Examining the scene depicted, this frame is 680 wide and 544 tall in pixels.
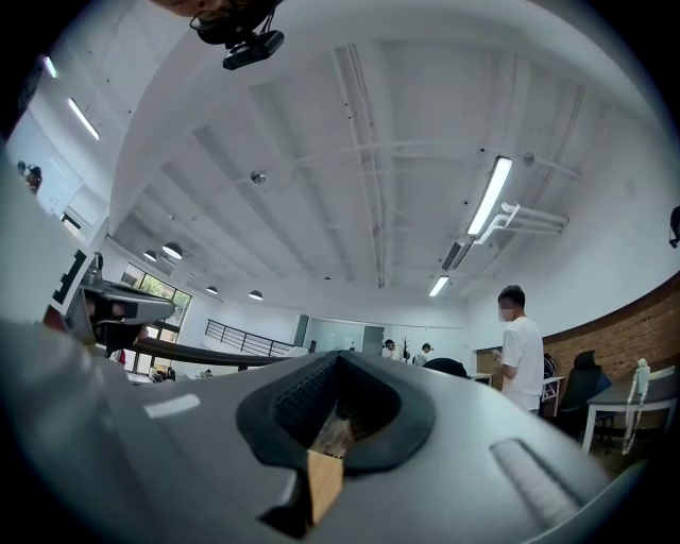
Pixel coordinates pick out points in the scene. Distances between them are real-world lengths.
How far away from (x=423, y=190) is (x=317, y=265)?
3.502 meters

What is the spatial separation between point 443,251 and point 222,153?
445.4cm

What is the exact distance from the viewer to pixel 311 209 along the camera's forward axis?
2643 mm

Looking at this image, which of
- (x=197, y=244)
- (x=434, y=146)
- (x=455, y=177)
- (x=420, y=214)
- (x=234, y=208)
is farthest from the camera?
(x=197, y=244)

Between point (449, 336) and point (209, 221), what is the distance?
23.589 feet

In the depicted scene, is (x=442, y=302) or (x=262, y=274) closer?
(x=442, y=302)

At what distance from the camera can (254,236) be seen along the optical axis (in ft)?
12.578

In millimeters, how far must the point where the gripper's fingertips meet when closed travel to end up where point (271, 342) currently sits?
6031

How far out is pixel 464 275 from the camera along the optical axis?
3076 mm

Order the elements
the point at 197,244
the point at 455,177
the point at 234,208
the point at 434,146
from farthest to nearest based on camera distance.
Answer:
1. the point at 197,244
2. the point at 234,208
3. the point at 455,177
4. the point at 434,146

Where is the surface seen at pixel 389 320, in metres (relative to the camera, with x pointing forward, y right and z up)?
(4.559, 1.420, -1.453)

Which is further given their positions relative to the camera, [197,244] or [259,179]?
[197,244]

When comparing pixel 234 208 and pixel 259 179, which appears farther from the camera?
pixel 234 208

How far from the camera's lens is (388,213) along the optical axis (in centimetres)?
239.5

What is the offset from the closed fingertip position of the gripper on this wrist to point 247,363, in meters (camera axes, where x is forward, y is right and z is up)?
(0.821, -0.657, -0.591)

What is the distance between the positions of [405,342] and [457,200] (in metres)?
3.637

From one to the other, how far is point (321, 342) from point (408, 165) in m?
6.062

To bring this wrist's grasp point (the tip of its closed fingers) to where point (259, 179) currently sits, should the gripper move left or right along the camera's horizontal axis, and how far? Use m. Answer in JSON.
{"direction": "left", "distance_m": 0.930}

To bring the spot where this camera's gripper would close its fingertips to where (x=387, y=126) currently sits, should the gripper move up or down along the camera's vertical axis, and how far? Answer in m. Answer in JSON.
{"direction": "up", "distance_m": 1.603}

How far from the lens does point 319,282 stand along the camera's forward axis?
18.424ft

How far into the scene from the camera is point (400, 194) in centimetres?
216.0

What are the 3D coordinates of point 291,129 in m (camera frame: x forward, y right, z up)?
(1.565, -0.636, 1.807)

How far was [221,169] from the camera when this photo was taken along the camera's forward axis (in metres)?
1.987

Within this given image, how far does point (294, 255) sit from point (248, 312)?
3.550m

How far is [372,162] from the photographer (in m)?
1.678

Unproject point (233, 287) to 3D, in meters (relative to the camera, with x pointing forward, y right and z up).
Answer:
(6.377, -4.916, -0.701)

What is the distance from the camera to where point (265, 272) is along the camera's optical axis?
218.69 inches
